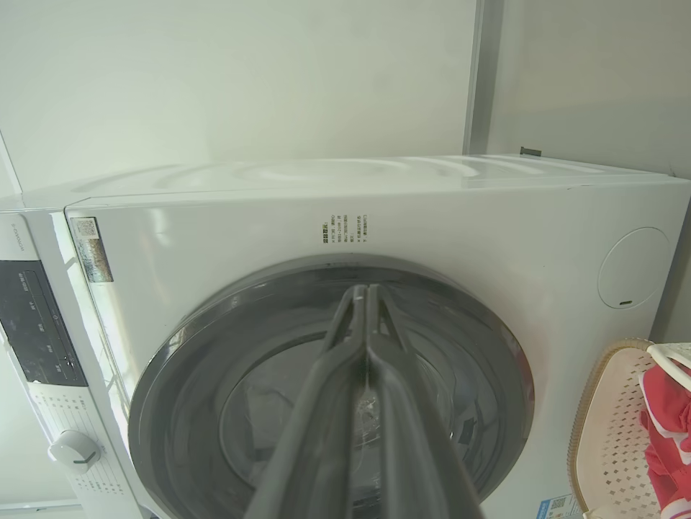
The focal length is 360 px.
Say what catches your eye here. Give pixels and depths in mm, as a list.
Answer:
- laundry basket [612,433]: 436 mm

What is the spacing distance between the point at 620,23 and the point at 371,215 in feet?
1.785

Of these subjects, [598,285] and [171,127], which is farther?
[171,127]

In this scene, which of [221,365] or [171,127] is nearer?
[221,365]

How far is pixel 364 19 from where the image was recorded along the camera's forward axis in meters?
0.884

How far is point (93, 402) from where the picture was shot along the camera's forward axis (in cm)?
46.3

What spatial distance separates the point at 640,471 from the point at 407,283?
451 mm

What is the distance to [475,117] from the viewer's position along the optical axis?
98.0 centimetres

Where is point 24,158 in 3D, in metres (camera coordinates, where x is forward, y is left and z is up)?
(0.961, 0.799, 0.251)

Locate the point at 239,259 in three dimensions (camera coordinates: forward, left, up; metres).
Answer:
(0.388, 0.110, -0.001)

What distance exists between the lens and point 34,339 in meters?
0.444

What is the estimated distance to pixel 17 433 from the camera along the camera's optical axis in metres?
1.128

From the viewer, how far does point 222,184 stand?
0.440m

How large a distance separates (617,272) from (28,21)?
4.140 ft

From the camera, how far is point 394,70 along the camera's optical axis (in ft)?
3.043

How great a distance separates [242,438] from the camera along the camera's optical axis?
46.4 cm

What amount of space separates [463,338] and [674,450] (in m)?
0.306
